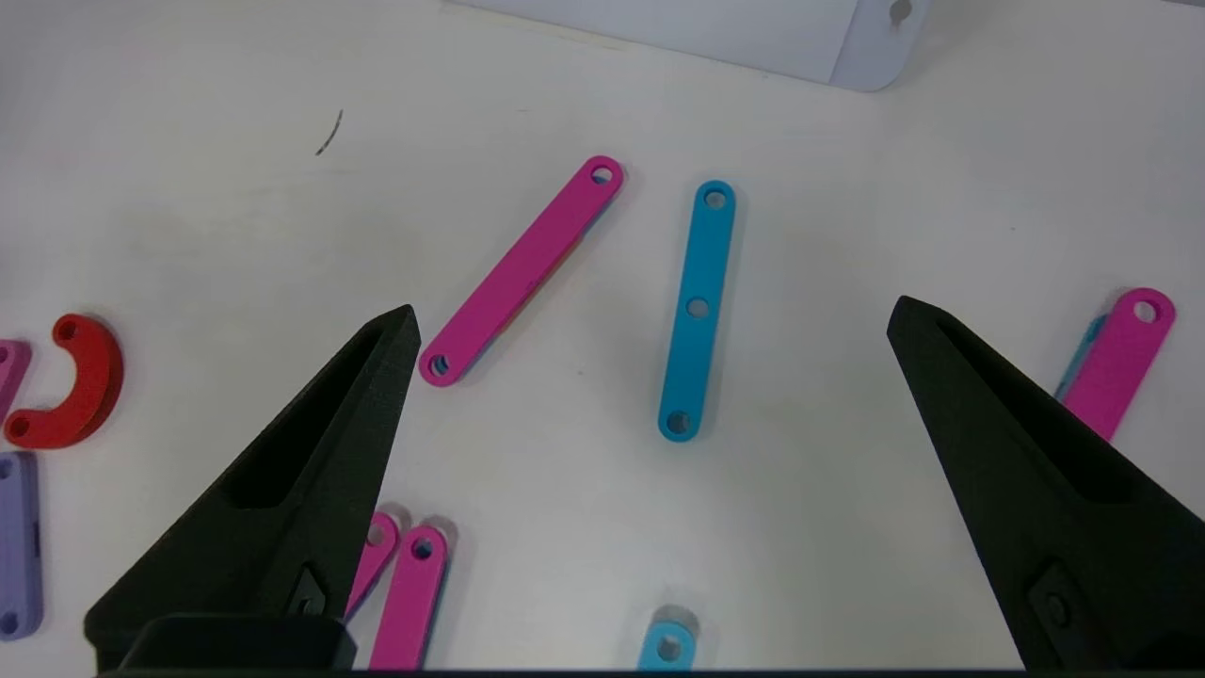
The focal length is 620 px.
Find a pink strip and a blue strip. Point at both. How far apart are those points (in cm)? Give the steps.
Pink strip: pixel (546, 243), depth ≈ 27.3 cm
Blue strip: pixel (697, 316), depth ≈ 26.7 cm
Gap in the image plane ≈ 7.4 cm
Depth gap = 27.3 − 26.7 = 0.6 cm
Straight-line distance = √(gap in the image plane² + depth gap²) = √(7.4² + 0.6²) = 7.4 cm
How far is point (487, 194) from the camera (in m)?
0.294
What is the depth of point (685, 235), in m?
0.278
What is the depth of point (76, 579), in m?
0.283
